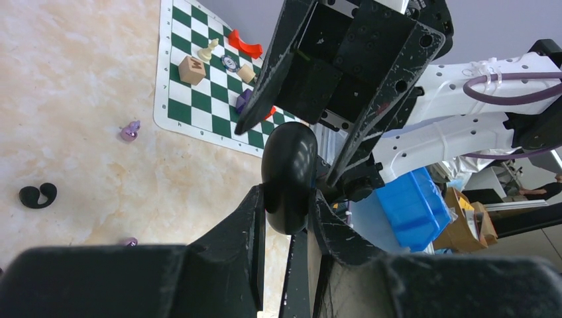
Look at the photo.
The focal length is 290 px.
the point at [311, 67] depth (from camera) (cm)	22.2
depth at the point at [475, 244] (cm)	282.6
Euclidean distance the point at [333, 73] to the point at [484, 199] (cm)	428.2
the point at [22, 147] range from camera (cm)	27.4
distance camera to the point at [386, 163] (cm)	47.3
